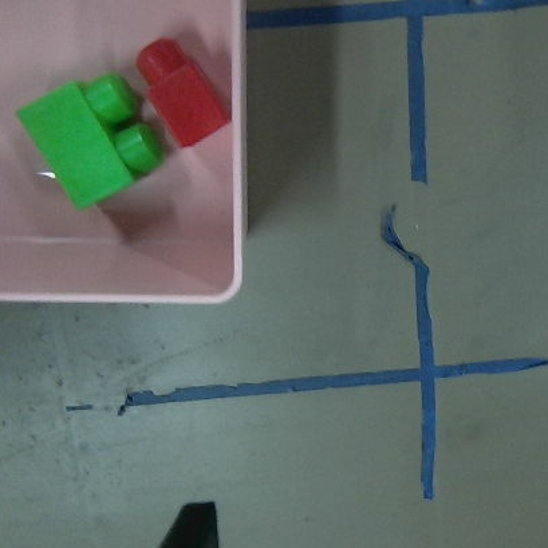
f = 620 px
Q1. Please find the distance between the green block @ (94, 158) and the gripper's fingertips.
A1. 0.282 m

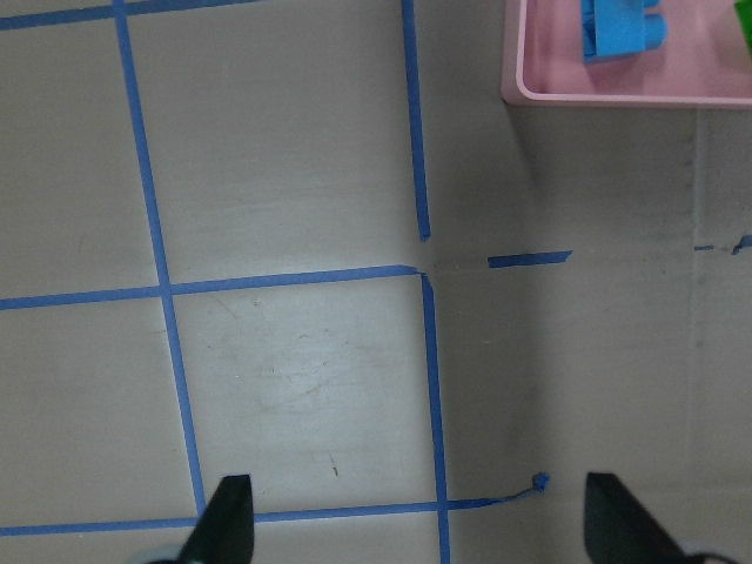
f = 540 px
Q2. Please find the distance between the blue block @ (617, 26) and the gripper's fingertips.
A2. 0.401 m

